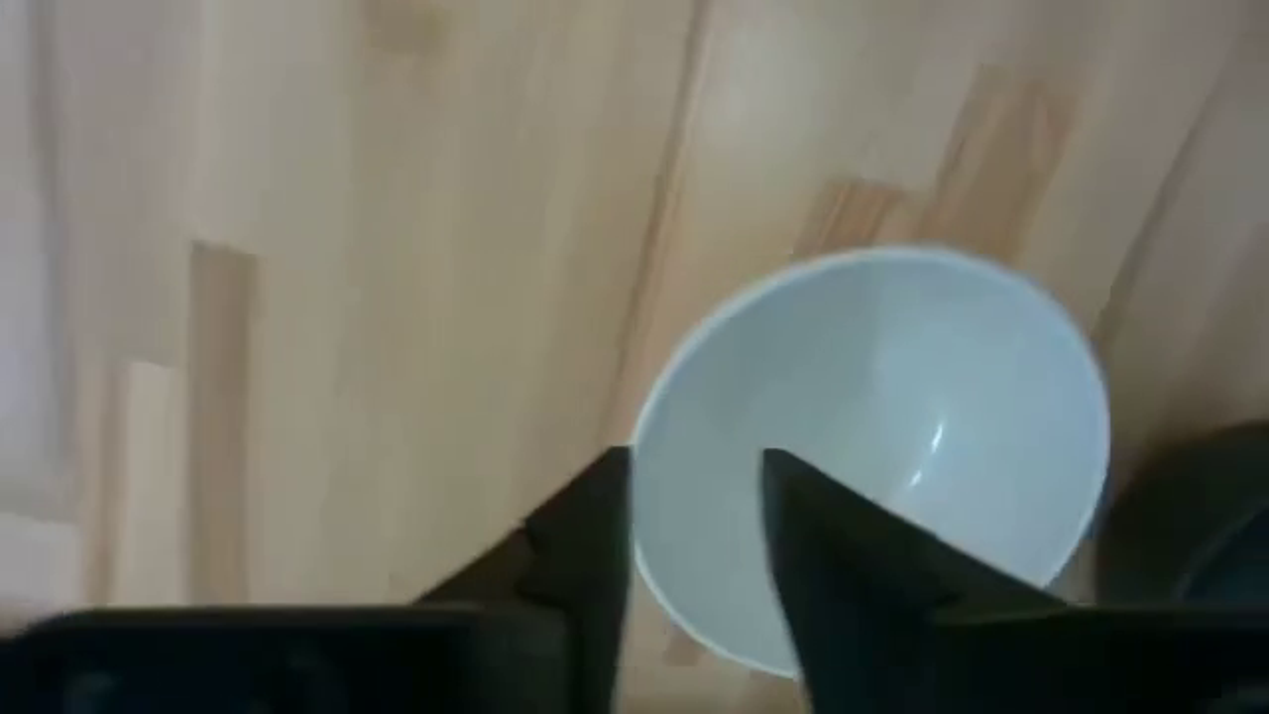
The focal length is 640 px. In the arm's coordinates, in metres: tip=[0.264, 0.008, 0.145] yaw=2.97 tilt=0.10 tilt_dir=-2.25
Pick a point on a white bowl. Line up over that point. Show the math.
White bowl: at (895, 457)
Where the gripper would land: (648, 316)
Error right in the image: about 0.102 m
Error up in the image: about -0.060 m
Image right, in the arm's axes = (cos(yaw), sin(yaw)) = (cos(2.97), sin(2.97)) = (-0.985, 0.171)
Image up, in the arm's axes = (-sin(yaw), cos(yaw)) = (-0.171, -0.985)
Move = error right * image right + error up * image up = 0.102 * (-0.985, 0.171) + (-0.060) * (-0.171, -0.985) = (-0.090, 0.077) m
Target = tip + move = (0.264, 0.008) + (-0.090, 0.077) = (0.174, 0.085) m
Length of the move = sqrt((-0.090)^2 + 0.077^2) = 0.118 m
Lined up already (within 0.02 m)? 0.118 >= 0.02, so no
